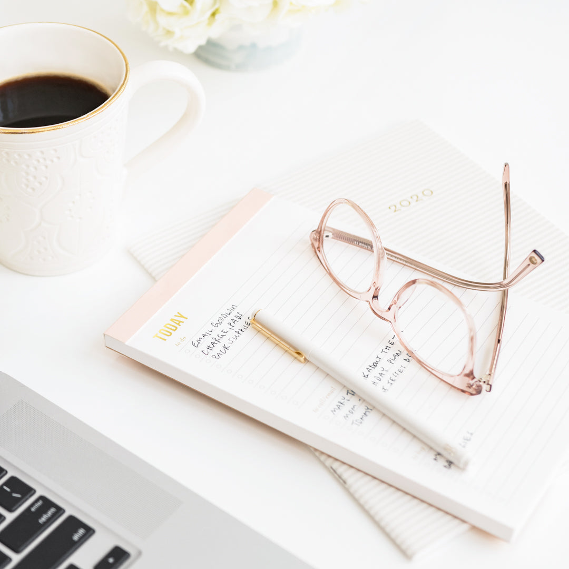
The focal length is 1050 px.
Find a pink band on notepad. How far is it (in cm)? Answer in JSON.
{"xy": [187, 266], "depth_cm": 57.9}
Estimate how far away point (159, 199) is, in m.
0.646
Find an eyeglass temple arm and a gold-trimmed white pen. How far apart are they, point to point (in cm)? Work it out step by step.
Eyeglass temple arm: pixel (506, 271), depth: about 58.3 cm
Gold-trimmed white pen: pixel (355, 383), depth: about 52.0 cm
Difference across the image: about 10.5 cm
Depth difference = 58.3 - 52.0 = 6.3 cm
Straight-line distance = sqrt(difference across the image^2 + depth difference^2) = sqrt(10.5^2 + 6.3^2) = 12.2 cm
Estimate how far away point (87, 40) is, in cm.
57.2
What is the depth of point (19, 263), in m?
0.583
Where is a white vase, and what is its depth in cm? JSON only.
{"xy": [250, 48], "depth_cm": 72.0}
